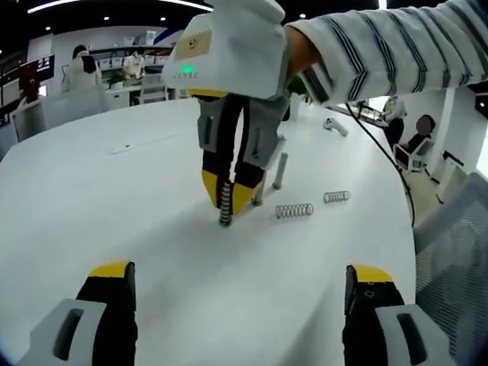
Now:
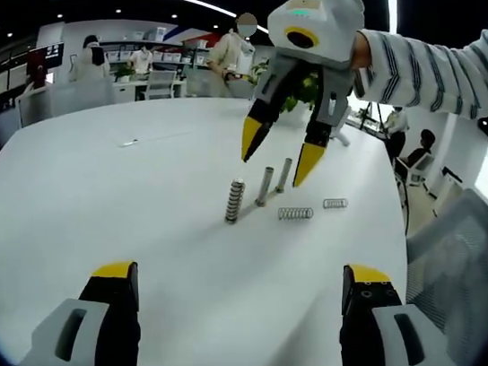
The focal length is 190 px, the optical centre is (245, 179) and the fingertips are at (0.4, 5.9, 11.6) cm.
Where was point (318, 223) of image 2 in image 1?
[319, 218]
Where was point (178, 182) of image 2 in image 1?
[171, 185]
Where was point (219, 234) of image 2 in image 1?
[214, 237]
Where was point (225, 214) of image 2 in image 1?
[219, 217]
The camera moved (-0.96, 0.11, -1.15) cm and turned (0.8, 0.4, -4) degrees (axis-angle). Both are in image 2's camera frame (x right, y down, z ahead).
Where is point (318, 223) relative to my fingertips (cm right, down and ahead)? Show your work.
Same point in image 1: (319, 218)
Lens distortion: small
With the camera's turn undone = (319, 218) rotated by (-0.8, -0.4, 4) degrees = (315, 226)
Shift in x = 315 − 318 = -3 px, too small to triangulate
Depth ≈ 26.0 cm
Right of the camera ≈ 10.7 cm
Down from the camera ≈ 6.5 cm
Offset = (right, down, depth) − fingertips = (10.7, 6.5, 26.0) − (0.4, 5.9, 11.6) = (10.3, 0.6, 14.4) cm
Would closing now pinch that exact spot? no
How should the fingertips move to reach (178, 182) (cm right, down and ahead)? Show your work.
Same point in image 1: (171, 185)
Lens distortion: small
With the camera's turn undone = (171, 185) rotated by (-0.8, -0.4, 4) degrees = (169, 182)
Shift in x = 169 − 178 = -9 px, too small to triangulate
Depth ≈ 28.5 cm
Right of the camera ≈ -10.5 cm
Down from the camera ≈ 0.5 cm
Offset = (right, down, depth) − fingertips = (-10.5, 0.5, 28.5) − (0.4, 5.9, 11.6) = (-10.9, -5.4, 16.9) cm
Would closing now pinch that exact spot? no
